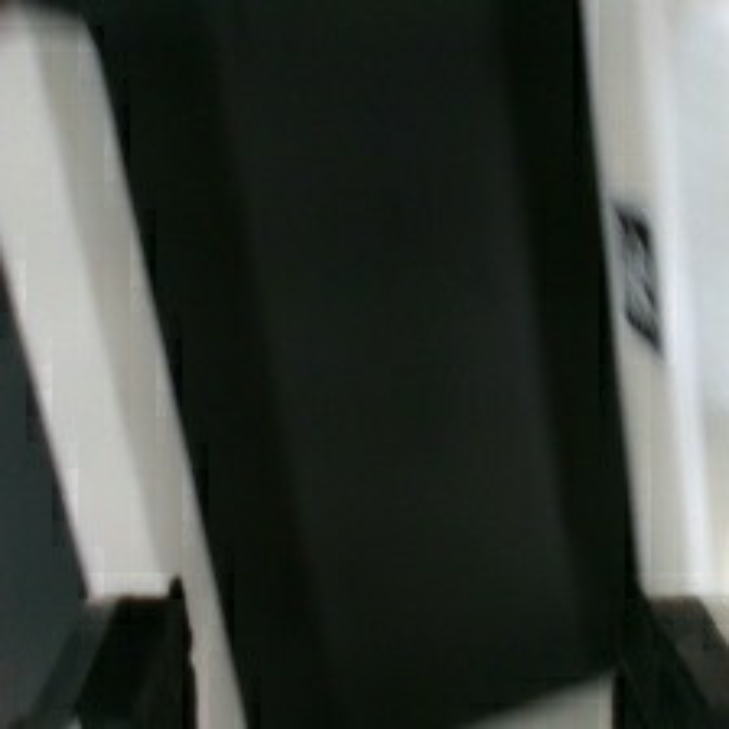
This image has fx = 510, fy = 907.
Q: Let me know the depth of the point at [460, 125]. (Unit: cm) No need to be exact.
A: 16
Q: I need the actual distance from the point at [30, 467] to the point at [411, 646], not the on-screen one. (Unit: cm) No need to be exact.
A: 13
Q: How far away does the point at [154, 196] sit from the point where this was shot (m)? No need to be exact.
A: 0.16
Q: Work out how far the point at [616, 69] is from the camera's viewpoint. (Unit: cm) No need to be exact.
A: 15
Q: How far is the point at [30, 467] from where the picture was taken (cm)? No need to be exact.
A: 17
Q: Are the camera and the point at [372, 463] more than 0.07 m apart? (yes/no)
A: Yes
